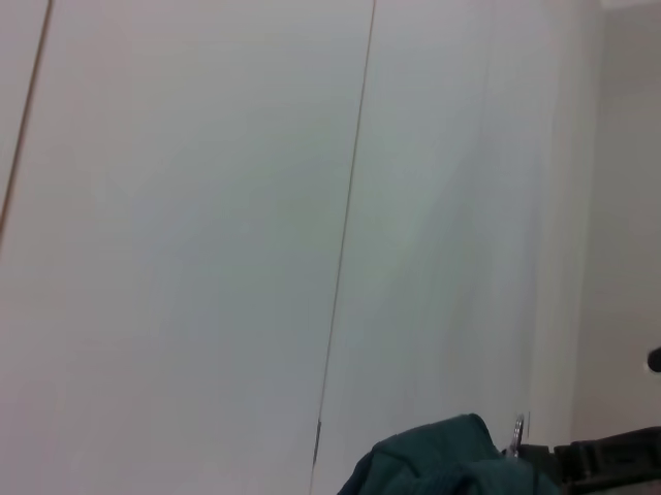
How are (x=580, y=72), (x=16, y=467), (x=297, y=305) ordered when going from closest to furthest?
(x=16, y=467), (x=297, y=305), (x=580, y=72)

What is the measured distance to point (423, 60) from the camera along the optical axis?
0.863 m

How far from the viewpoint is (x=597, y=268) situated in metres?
1.608

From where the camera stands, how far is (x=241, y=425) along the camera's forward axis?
1.917 ft

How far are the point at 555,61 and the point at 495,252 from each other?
51.2 cm

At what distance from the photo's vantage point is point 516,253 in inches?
46.77

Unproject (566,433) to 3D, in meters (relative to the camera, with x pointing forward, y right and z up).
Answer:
(1.493, 0.571, -0.431)

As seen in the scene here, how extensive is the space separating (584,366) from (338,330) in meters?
1.096

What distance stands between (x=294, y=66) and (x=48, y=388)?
0.385 m

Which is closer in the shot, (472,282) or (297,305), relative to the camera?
(297,305)

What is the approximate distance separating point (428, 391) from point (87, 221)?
1.932 feet

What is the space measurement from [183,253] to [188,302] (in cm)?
4.2

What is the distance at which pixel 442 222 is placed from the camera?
36.44 inches

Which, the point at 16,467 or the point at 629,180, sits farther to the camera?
the point at 629,180

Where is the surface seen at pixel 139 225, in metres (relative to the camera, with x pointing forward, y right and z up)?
(0.488, -0.142, 0.020)

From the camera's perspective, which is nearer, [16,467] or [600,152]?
[16,467]

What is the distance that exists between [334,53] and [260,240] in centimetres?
23.9

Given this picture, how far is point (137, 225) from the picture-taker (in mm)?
487

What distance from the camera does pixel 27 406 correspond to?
41.8cm

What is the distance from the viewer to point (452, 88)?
3.090 feet

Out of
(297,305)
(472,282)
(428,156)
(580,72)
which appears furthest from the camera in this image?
(580,72)

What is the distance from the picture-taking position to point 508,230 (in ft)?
3.765

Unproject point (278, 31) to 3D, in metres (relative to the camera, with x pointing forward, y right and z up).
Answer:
(0.619, -0.044, 0.216)
